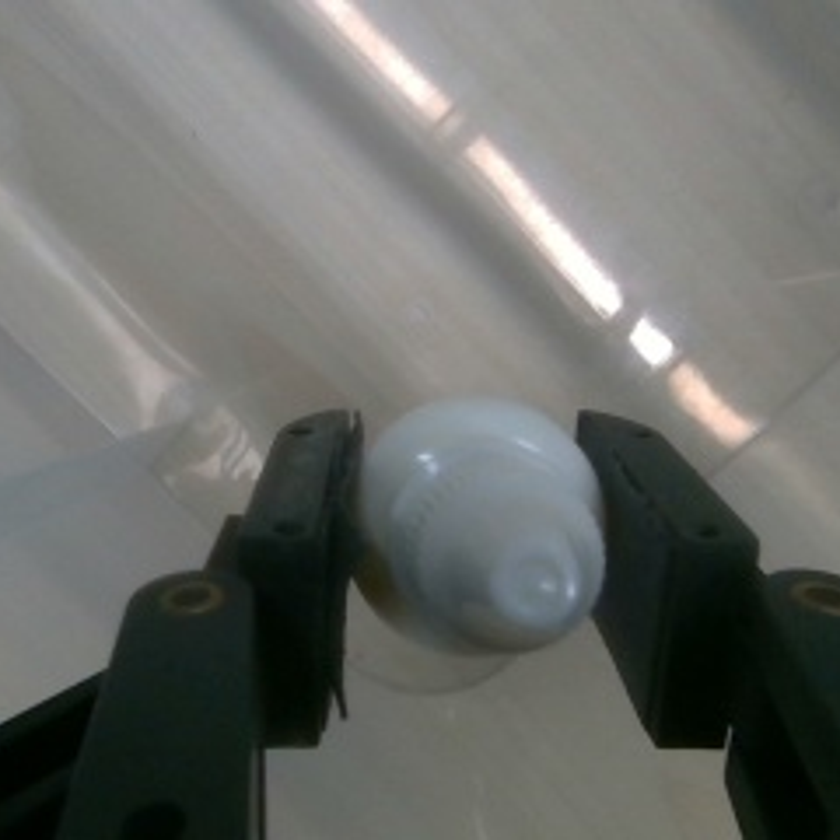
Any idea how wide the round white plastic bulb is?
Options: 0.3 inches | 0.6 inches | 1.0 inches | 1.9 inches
1.0 inches
